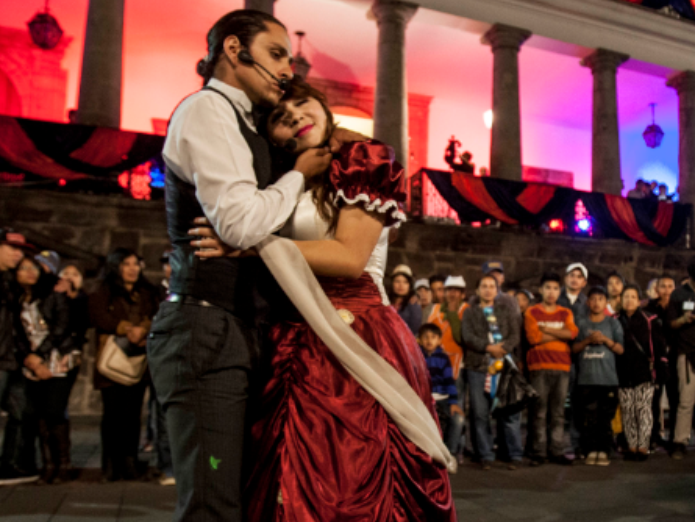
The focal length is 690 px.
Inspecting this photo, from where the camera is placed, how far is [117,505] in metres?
5.11

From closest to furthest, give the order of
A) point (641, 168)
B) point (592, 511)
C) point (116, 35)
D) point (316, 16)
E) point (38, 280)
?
point (592, 511) < point (38, 280) < point (116, 35) < point (316, 16) < point (641, 168)

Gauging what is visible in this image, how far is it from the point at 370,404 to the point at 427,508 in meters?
0.39

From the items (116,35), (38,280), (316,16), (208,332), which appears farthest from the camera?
(316,16)

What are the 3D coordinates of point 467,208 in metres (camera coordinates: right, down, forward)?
(2.34, -0.99, 12.99)

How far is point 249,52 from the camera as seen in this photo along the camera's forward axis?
2.17 m

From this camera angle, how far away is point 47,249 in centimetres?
1112

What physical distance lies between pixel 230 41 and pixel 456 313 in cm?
539

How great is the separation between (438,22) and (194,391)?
15911 mm

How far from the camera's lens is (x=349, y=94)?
760 inches

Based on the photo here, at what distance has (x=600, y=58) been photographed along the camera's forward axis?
16777 millimetres

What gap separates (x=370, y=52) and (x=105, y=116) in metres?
7.35

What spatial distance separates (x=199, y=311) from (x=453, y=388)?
497 centimetres

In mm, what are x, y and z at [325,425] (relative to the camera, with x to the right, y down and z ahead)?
(-53, 479, 2010)

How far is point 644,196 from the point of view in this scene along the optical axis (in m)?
15.6

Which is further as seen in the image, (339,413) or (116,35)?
(116,35)

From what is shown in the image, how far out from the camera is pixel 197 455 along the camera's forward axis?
1.93 m

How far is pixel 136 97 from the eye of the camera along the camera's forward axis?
1862 cm

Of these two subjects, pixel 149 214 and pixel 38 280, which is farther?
pixel 149 214

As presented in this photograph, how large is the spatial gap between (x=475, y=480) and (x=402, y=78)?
10.9 m

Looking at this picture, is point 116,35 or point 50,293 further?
point 116,35

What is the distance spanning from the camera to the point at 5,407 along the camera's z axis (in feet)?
20.6

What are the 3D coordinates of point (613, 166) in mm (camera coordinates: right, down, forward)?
(6321, -2264, 15619)
